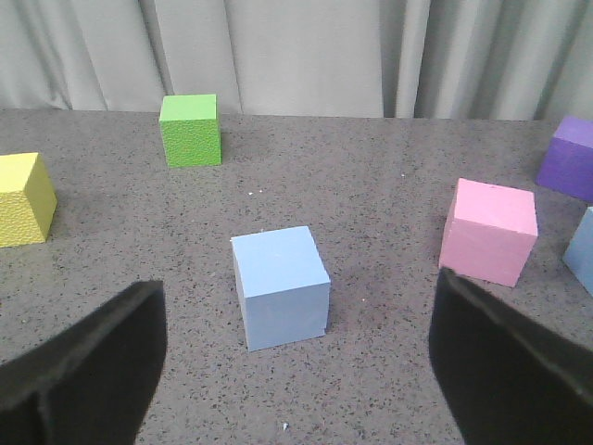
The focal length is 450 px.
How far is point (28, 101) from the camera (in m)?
0.623
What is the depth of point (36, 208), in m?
0.410
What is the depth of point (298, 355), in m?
0.332
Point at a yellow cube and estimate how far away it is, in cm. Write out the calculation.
Location: (28, 197)
Opposite edges: (28, 153), (28, 243)
Size in the image = 243 - 153 = 90 px
Real size ≈ 8.3 cm
Depth = focal length * real size / size in the image = 450 * 8.3 / 90 = 41.5 cm
